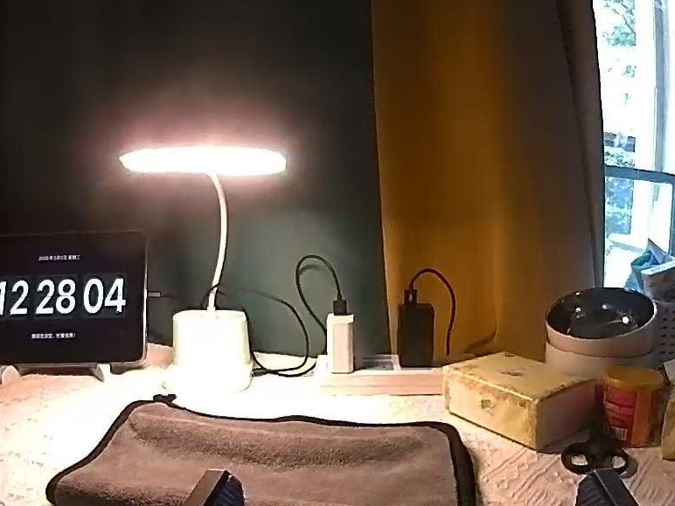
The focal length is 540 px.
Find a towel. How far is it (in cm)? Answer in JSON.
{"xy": [375, 493], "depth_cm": 36.7}
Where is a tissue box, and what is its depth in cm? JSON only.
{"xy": [521, 398], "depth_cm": 46.0}
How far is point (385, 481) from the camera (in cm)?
38.7
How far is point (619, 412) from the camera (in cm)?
46.2
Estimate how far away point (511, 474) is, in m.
0.419
